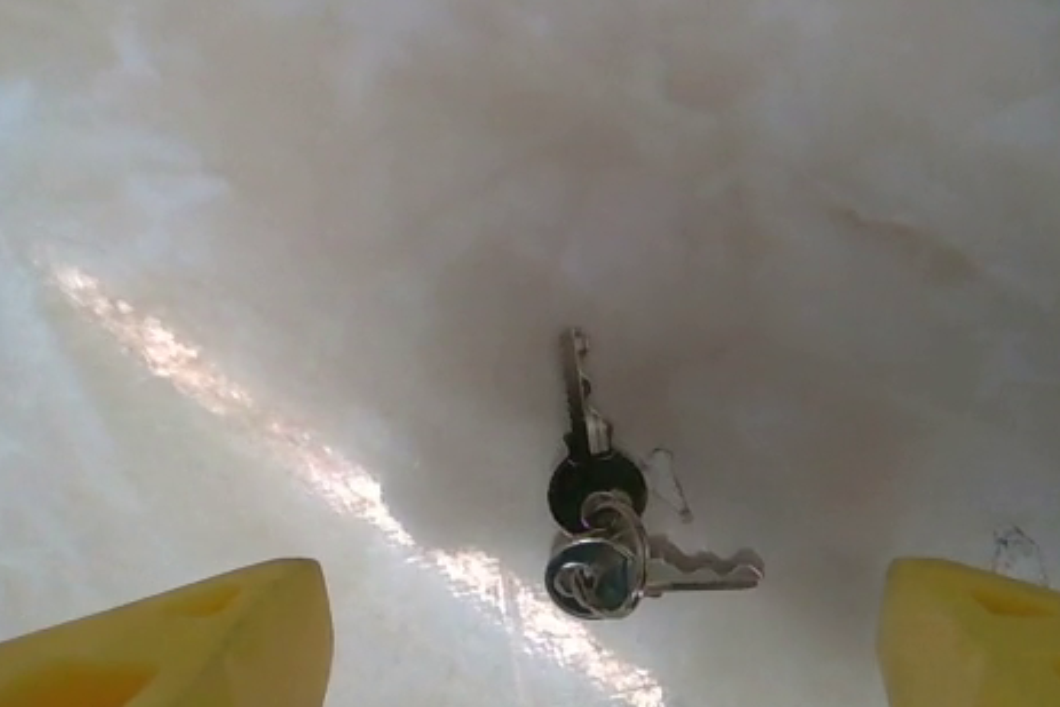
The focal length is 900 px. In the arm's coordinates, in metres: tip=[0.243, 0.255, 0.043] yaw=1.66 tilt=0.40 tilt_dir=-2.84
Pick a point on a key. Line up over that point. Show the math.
Key: pixel (600, 504)
Going straight down, the gripper lands at: (625, 499)
Error right in the picture ≈ -0.003 m
Error up in the picture ≈ -0.001 m
Picture right, in the arm's axes = (cos(yaw), sin(yaw)) = (cos(1.66), sin(1.66)) = (-0.089, 0.996)
Picture up, in the arm's axes = (-sin(yaw), cos(yaw)) = (-0.996, -0.089)
Move = error right × picture right + error up × picture up = -0.003 × (-0.089, 0.996) + (-0.001) × (-0.996, -0.089) = (0.001, -0.003) m
Goal = tip + move = (0.243, 0.255) + (0.001, -0.003) = (0.244, 0.252) m
Distance to move = √(0.001² + (-0.003)²) = 0.003 m
Lined up before the move (within 0.02 m)? 0.003 < 0.02, so yes
